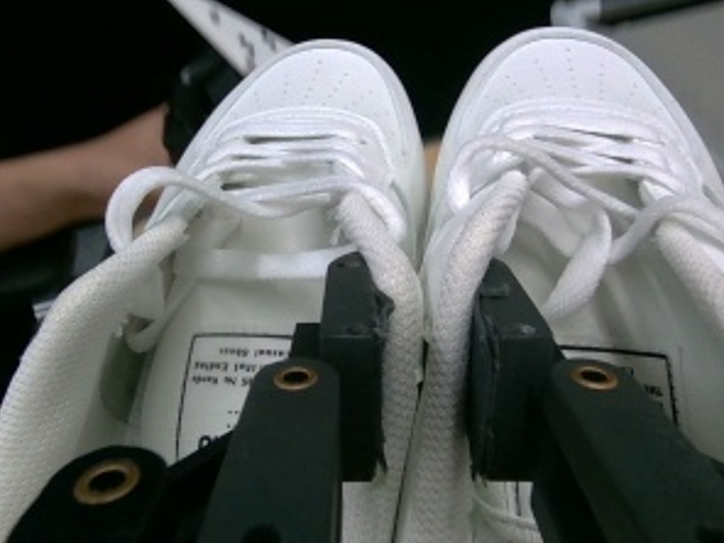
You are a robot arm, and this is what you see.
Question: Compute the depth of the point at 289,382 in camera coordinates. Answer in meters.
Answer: 0.073 meters

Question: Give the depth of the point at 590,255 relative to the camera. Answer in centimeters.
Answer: 13.0 centimeters

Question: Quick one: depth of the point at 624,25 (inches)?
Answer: 12.3 inches

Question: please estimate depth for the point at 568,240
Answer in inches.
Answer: 5.6 inches

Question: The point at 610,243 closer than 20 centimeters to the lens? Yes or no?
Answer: Yes

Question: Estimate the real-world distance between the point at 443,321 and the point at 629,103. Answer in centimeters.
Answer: 12.3 centimeters

